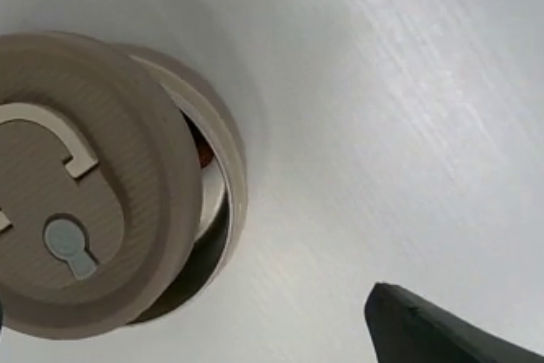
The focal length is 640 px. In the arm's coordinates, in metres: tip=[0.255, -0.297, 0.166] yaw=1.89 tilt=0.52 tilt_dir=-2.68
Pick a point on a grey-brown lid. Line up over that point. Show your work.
Grey-brown lid: at (48, 152)
Where the gripper would land: (210, 187)
Offset right in the image ≈ -0.059 m
Offset up in the image ≈ 0.011 m
Image right, in the arm's axes = (cos(yaw), sin(yaw)) = (cos(1.89), sin(1.89)) = (-0.314, 0.949)
Image up, in the arm's axes = (-sin(yaw), cos(yaw)) = (-0.949, -0.314)
Move = offset right · image right + offset up · image up = -0.059 · (-0.314, 0.949) + 0.011 · (-0.949, -0.314) = (0.008, -0.059) m
Goal = tip + move = (0.255, -0.297) + (0.008, -0.059) = (0.263, -0.356) m
Length of the move = √(0.008² + (-0.059)²) = 0.060 m
Lined up already (within 0.02 m)? 0.060 ≥ 0.02, so no
